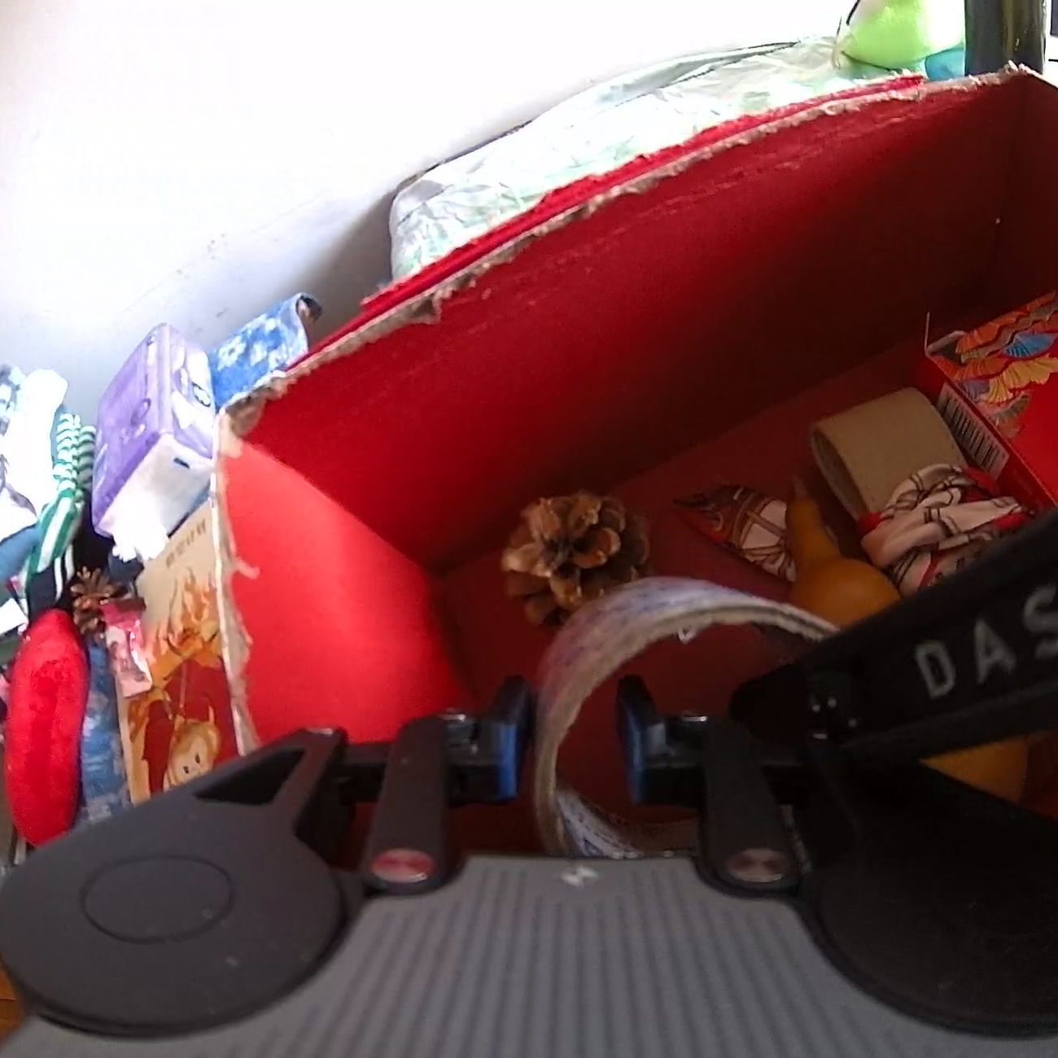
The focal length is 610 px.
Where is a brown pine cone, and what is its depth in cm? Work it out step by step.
Position in the image: (572, 548)
Endpoints: (505, 586), (635, 512)
Apparent size = √((635 - 505)² + (586 - 512)²) = 150 px
Real size ≈ 5.1 cm
Depth = focal length × real size / apparent size = 610 × 5.1 / 150 = 20.7 cm
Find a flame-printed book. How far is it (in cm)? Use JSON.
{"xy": [179, 729], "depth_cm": 26.6}
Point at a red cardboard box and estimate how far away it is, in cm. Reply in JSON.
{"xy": [1038, 398], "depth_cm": 16.2}
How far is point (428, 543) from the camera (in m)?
0.229
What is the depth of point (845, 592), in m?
0.172
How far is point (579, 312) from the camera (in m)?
0.164
